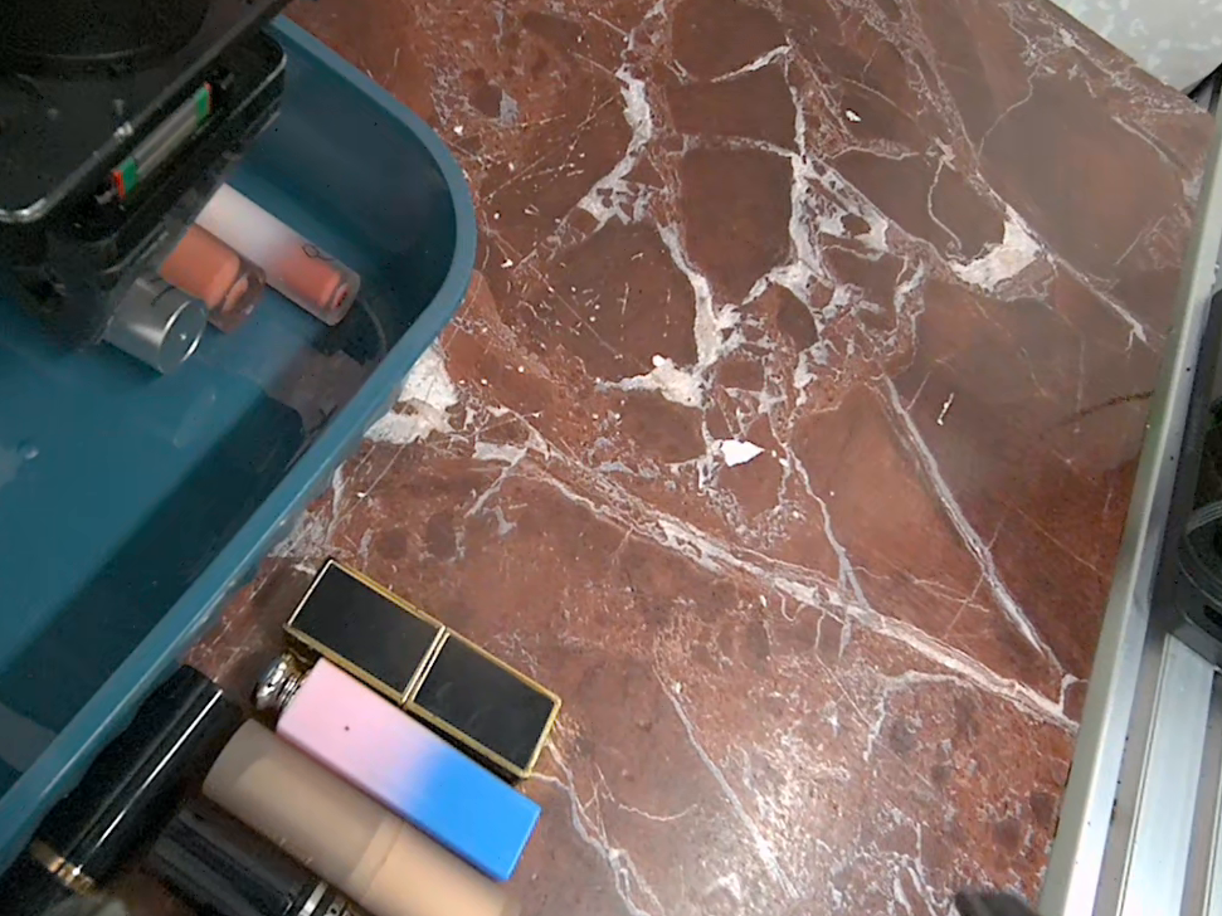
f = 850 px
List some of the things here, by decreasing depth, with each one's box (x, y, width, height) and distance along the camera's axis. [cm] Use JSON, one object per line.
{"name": "black gold lipstick case", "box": [286, 560, 275, 221], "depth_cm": 22.8}
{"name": "pink lip gloss tube", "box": [259, 661, 281, 221], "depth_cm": 21.9}

